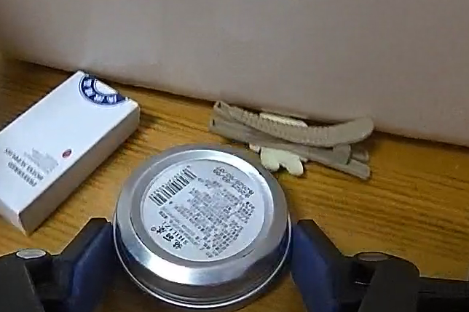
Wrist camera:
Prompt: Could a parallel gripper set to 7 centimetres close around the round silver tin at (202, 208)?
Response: yep

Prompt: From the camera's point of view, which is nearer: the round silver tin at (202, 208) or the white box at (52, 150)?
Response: The round silver tin is nearer the lens.

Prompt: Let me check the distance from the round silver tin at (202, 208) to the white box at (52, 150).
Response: About 64 millimetres.

